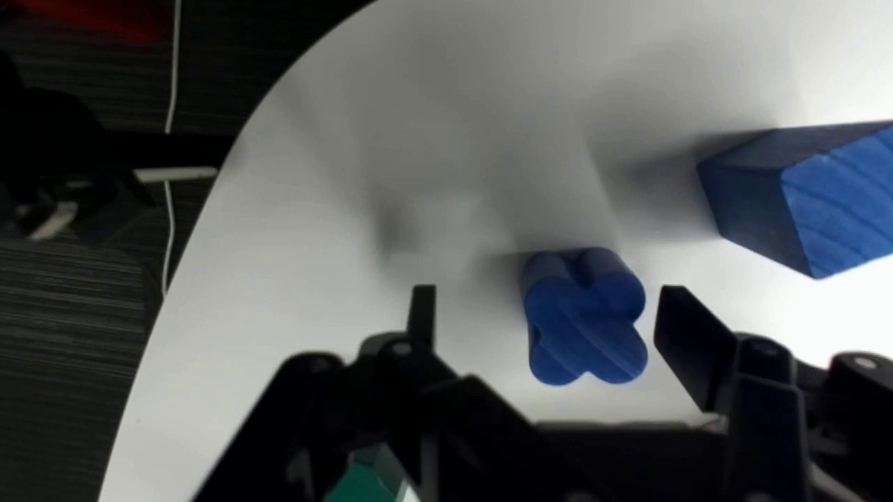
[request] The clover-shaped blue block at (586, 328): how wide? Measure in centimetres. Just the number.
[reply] 3.5
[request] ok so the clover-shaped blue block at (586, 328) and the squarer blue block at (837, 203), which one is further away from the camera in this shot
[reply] clover-shaped blue block
